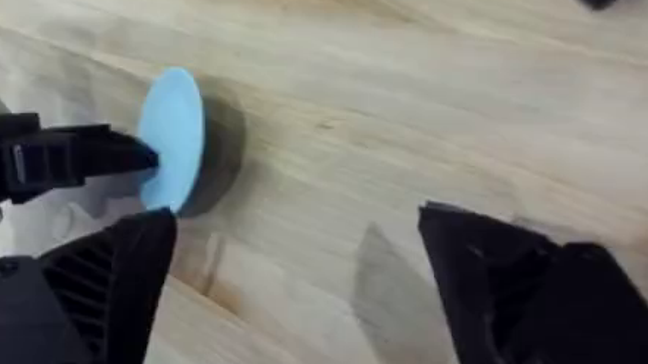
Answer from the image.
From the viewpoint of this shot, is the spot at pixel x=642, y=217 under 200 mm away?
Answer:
No.
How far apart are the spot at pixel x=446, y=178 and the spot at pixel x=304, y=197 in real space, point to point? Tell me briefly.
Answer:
Going straight from the spot at pixel x=446, y=178 to the spot at pixel x=304, y=197 covers 97 mm.
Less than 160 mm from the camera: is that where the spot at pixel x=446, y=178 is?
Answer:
No.
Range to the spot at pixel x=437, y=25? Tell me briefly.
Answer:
In this image, the depth of the spot at pixel x=437, y=25 is roughly 344 mm.
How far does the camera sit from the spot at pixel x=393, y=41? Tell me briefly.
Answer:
The spot at pixel x=393, y=41 sits 357 mm from the camera.
